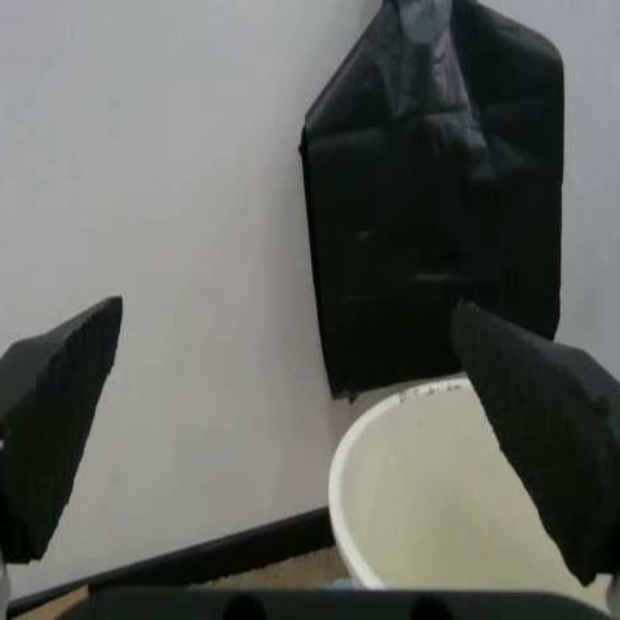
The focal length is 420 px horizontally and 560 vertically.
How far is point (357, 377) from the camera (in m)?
0.54
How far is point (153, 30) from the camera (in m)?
0.48
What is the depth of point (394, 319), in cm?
52.6
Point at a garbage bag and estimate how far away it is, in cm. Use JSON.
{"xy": [432, 149], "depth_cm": 48.7}
